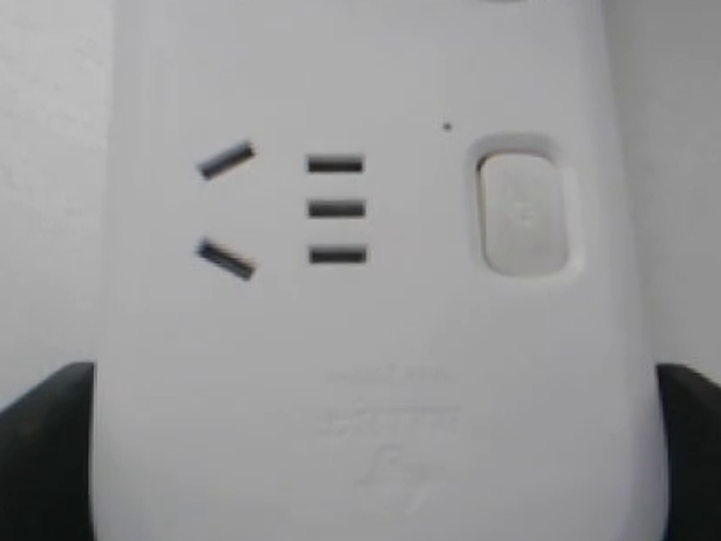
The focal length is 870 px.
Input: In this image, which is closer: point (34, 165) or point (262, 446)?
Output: point (262, 446)
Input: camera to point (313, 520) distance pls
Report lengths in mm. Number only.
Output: 99
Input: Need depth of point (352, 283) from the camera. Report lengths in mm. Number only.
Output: 107
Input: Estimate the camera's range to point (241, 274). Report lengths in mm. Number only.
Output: 106
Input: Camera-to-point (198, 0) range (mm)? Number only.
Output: 117
